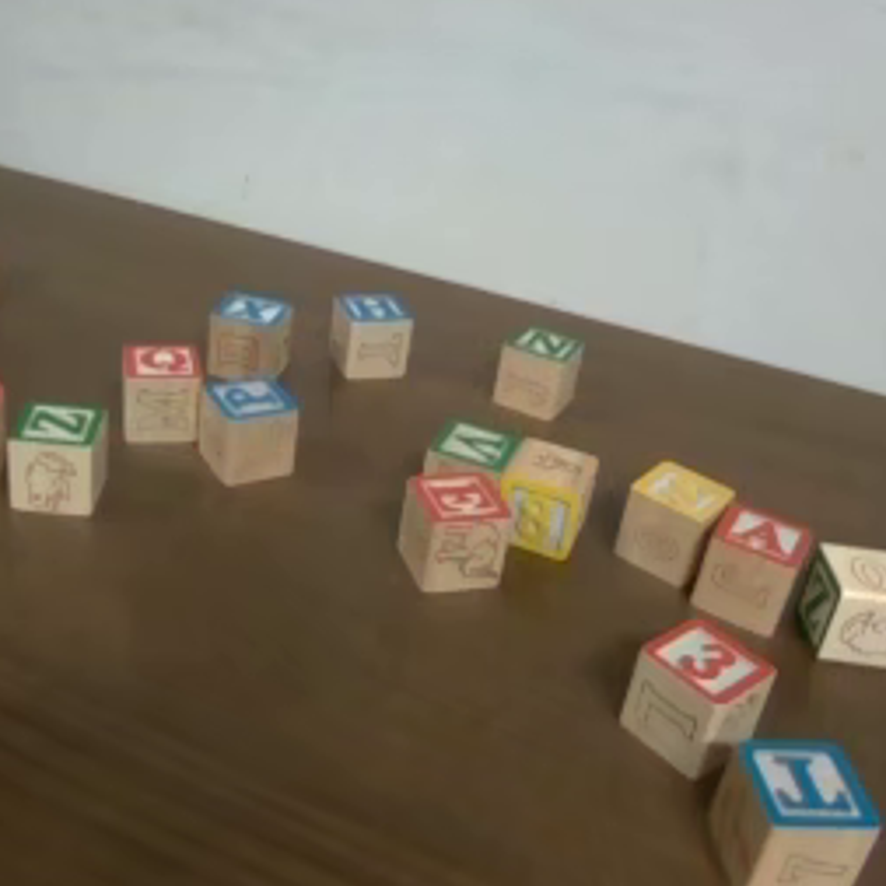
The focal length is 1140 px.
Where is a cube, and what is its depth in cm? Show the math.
Location: (793, 810)
Opposite edges: (709, 824), (880, 824)
Size in pixels = 880 - 709 = 171 px
Real size ≈ 4.5 cm
Distance = focal length × real size / size in pixels = 1140 × 4.5 / 171 = 30.0 cm
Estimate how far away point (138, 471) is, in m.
0.45
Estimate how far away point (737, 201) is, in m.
0.58
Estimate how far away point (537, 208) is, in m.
0.62
